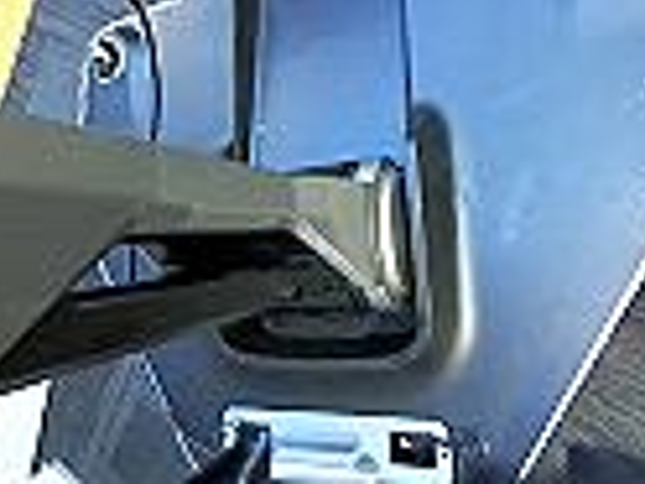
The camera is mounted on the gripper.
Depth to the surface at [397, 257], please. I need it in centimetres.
Roughly 35.7 centimetres.
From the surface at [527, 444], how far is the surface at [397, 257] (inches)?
Around 7.3 inches, point to point.
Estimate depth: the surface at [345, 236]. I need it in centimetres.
It's roughly 30.6 centimetres from the lens.
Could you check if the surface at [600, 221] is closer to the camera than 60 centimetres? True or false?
True.
